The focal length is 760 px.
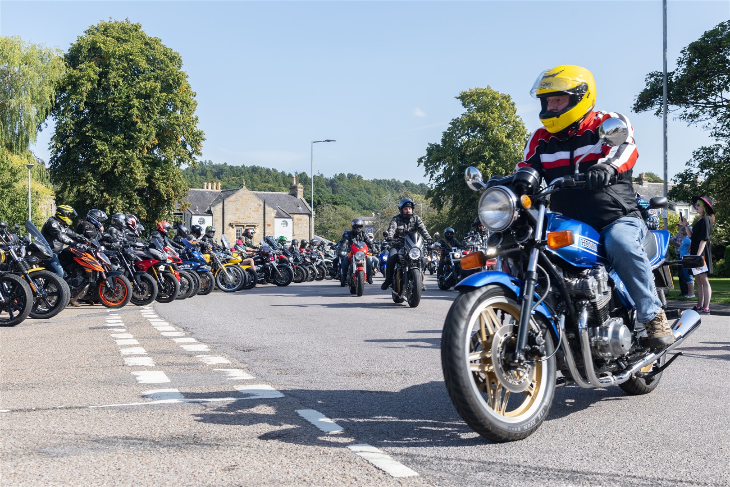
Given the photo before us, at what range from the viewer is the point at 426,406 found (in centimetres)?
491

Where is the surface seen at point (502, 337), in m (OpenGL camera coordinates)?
(0.70, -0.48, -3.91)

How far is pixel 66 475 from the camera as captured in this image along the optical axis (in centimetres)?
340

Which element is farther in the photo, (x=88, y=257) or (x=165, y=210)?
(x=165, y=210)

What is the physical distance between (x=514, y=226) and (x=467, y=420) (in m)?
1.08

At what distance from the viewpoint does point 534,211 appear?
13.4 ft

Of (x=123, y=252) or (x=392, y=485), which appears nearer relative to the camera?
(x=392, y=485)

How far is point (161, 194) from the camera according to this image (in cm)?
4212

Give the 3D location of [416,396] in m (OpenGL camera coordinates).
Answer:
(0.36, -1.05, -5.27)

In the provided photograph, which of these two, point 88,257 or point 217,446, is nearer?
point 217,446

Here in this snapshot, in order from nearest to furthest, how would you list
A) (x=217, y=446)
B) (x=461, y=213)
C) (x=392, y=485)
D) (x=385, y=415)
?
(x=392, y=485) → (x=217, y=446) → (x=385, y=415) → (x=461, y=213)

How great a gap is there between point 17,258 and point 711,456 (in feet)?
34.0

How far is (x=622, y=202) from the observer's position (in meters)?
4.68

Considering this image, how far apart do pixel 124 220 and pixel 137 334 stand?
6.62 m

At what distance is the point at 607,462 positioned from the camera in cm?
363

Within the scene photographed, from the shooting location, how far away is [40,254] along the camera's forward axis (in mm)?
11852

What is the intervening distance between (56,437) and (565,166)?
3.37 metres

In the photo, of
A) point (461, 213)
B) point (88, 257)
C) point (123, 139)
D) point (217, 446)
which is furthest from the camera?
point (461, 213)

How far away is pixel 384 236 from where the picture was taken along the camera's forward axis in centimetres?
1473

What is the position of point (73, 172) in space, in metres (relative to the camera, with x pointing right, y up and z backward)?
(-15.66, 3.79, -41.09)

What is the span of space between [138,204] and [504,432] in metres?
39.8

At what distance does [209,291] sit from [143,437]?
15505 mm

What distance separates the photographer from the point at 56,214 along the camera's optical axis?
14164 millimetres
